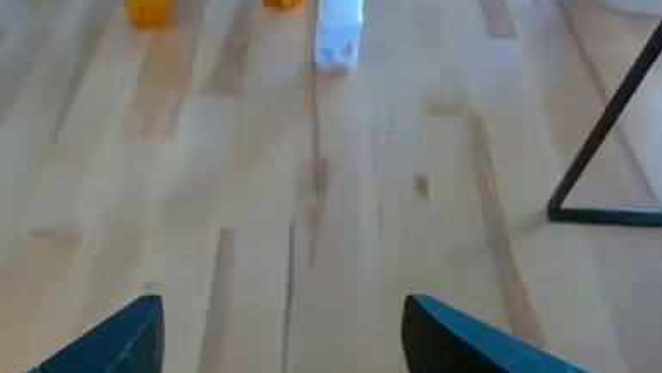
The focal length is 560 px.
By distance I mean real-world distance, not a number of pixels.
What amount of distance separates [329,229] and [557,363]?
270 mm

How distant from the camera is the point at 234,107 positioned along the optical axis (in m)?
0.421

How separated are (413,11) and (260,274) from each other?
30.0 cm

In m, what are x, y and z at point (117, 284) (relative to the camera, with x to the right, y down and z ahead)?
(-0.125, 0.057, 0.312)

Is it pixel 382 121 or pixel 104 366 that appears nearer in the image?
pixel 104 366

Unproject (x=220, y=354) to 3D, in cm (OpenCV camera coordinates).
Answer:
(-5.8, 9.0, 28.8)

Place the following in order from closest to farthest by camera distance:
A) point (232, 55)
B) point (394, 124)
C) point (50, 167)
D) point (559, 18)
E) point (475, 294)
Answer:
1. point (475, 294)
2. point (50, 167)
3. point (394, 124)
4. point (232, 55)
5. point (559, 18)

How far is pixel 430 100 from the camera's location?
43.7 cm

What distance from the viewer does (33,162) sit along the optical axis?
373 millimetres

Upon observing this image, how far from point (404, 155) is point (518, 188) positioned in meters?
0.074

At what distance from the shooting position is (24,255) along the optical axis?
321 millimetres

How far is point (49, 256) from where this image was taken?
321 millimetres

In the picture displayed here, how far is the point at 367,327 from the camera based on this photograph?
0.307m

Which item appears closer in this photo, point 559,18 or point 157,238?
point 157,238

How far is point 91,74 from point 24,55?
7.1 centimetres

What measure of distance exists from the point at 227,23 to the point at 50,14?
0.166m

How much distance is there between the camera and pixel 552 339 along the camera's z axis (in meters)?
0.310

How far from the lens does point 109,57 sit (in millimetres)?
458

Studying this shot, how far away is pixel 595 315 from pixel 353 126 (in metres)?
0.193

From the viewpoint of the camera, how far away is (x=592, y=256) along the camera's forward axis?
0.349 m

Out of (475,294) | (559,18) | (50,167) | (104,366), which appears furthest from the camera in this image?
(559,18)

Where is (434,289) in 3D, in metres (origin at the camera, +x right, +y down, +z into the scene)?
(0.057, 0.059, 0.326)

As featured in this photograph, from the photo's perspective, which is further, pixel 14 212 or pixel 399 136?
pixel 399 136
